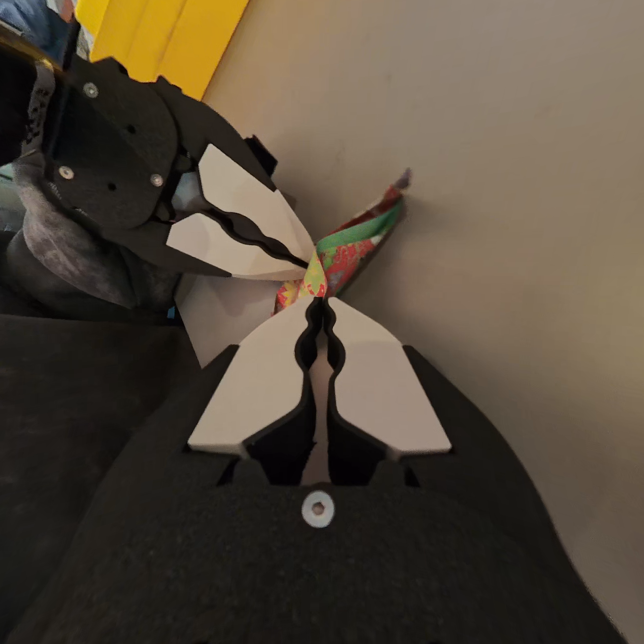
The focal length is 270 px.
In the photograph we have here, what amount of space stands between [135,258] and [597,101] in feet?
1.15

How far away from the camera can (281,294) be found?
21.2cm

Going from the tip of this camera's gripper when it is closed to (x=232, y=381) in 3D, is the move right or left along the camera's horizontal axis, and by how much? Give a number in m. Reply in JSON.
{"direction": "left", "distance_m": 0.026}

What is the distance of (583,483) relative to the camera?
104mm

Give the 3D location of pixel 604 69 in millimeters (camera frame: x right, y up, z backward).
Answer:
(120, 107, -115)

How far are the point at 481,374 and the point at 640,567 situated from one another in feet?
0.25

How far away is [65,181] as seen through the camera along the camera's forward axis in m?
0.14

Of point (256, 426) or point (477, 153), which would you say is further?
point (477, 153)

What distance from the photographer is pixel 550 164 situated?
12.2cm

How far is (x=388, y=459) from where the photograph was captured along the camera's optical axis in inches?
2.50

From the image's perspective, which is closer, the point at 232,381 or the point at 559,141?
the point at 232,381

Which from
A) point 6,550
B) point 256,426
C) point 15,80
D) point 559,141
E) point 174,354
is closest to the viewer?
point 256,426

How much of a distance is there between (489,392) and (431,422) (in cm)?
7.5

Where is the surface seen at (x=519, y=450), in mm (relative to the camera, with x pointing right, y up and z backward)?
(85, -56, -116)

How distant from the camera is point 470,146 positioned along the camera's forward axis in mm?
143

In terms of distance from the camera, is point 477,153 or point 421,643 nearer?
point 421,643

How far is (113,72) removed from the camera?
126mm

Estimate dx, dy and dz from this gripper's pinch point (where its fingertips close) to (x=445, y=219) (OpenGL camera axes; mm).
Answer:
(68, 45, -4)

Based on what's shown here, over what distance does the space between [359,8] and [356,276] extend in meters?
0.21

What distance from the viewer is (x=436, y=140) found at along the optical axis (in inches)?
6.10

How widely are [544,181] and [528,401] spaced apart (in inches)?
3.91

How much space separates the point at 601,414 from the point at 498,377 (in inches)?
1.37

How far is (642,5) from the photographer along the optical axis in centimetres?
11.0

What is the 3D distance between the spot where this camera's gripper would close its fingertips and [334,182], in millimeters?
105

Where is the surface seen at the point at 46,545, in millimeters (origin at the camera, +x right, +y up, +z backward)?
(-183, -148, -179)

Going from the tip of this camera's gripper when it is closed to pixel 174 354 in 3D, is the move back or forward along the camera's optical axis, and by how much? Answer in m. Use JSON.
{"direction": "forward", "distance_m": 0.199}

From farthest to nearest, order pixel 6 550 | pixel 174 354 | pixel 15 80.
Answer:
pixel 174 354 → pixel 6 550 → pixel 15 80
